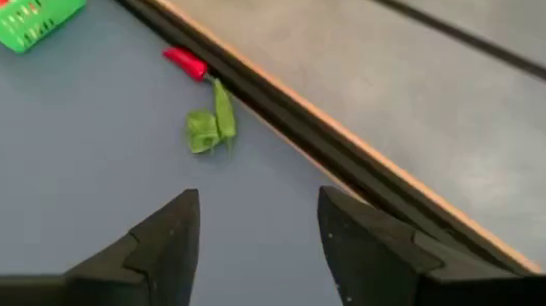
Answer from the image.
For the red chili to be centred across the width of the image, it must move to the right.
The correct sideways move for the gripper to avoid the small green chili-like pepper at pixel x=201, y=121 is to the right.
Along the image's vertical axis, the red chili is displaced from the small green chili-like pepper in this direction: up.
